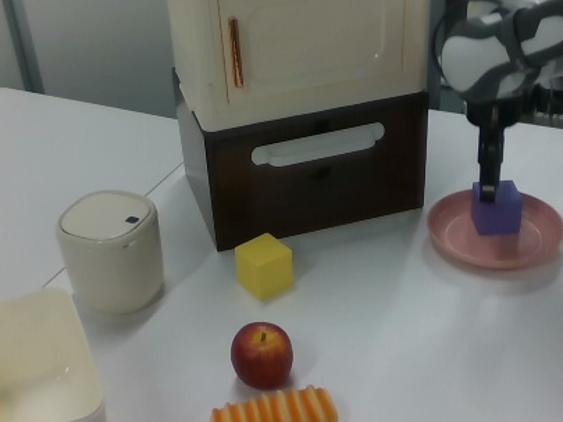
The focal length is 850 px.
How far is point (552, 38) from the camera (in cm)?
87.9
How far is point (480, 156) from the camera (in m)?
1.21
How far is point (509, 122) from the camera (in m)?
1.18
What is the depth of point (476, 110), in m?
1.18
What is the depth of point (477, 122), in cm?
118.9
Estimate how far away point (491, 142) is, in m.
1.19
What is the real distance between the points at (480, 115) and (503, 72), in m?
0.22
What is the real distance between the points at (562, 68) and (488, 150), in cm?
17.5
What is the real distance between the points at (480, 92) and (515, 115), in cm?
19.0
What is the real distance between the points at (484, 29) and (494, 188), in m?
0.32
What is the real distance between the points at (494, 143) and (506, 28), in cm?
28.1
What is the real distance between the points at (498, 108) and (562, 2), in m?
0.32
